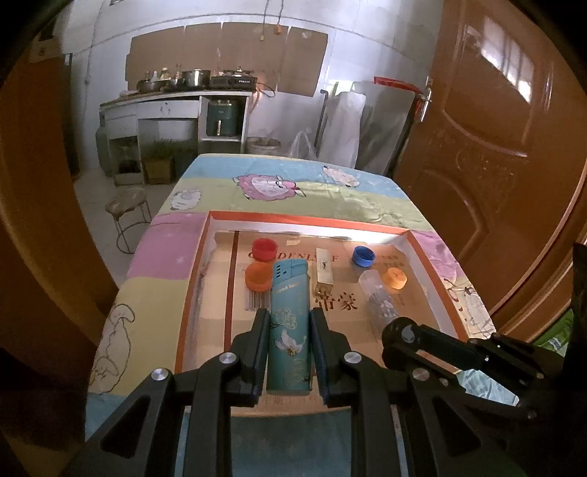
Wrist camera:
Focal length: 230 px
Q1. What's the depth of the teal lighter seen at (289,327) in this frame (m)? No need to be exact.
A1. 0.11 m

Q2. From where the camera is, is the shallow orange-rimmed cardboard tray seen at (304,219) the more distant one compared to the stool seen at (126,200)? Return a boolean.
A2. false

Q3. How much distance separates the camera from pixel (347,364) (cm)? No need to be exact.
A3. 7 cm

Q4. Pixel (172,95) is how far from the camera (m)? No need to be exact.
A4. 1.04 m

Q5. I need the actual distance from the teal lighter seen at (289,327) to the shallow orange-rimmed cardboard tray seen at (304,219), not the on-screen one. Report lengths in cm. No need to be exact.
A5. 20 cm

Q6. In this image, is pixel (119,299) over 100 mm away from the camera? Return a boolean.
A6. true

